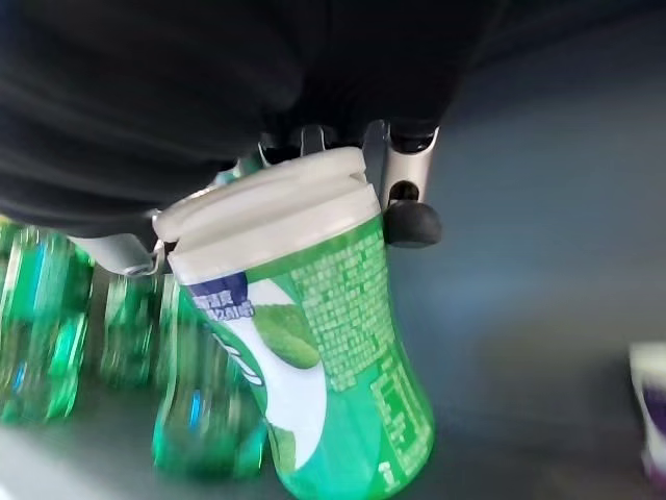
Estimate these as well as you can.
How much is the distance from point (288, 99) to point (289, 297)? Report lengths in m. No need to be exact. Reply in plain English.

Roughly 0.05m.

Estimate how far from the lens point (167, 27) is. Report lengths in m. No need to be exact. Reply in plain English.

0.05m.

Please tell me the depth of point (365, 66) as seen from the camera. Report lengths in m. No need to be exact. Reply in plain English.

Roughly 0.07m.

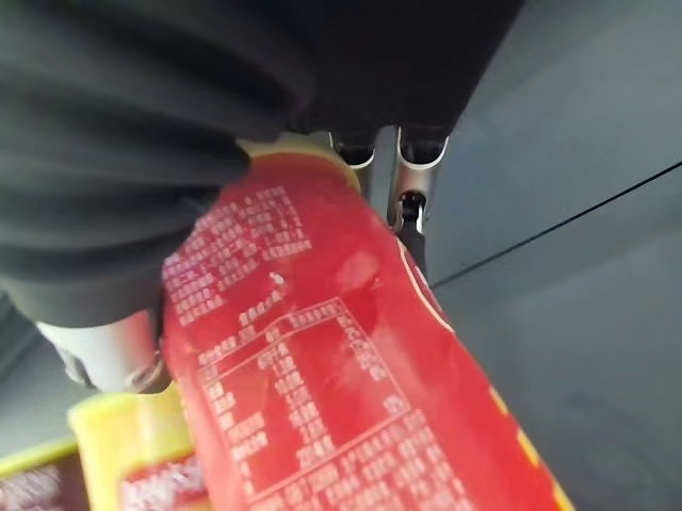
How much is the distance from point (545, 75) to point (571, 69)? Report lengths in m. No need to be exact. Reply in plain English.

Roughly 0.02m.

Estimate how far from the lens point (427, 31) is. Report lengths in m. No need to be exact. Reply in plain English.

0.06m.

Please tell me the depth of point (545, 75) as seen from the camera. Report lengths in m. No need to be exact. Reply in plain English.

Roughly 0.30m.

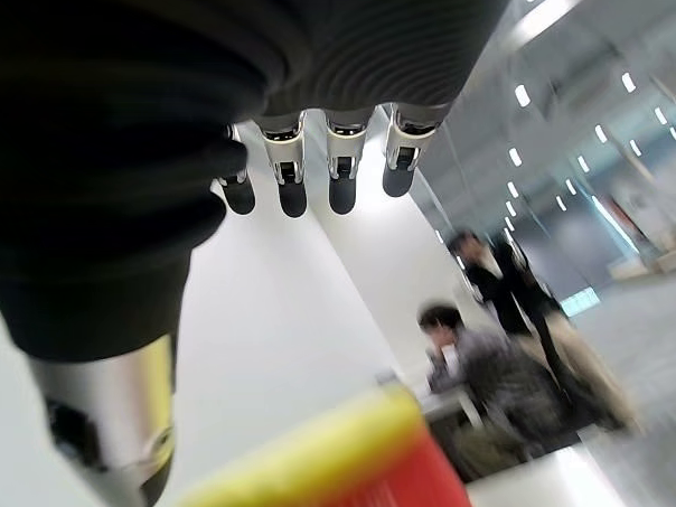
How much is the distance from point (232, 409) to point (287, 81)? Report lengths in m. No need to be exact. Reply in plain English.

Roughly 1.23m.

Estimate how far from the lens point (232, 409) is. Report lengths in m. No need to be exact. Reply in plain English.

1.12m.

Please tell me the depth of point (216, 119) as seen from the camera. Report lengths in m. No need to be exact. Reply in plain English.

Roughly 0.06m.

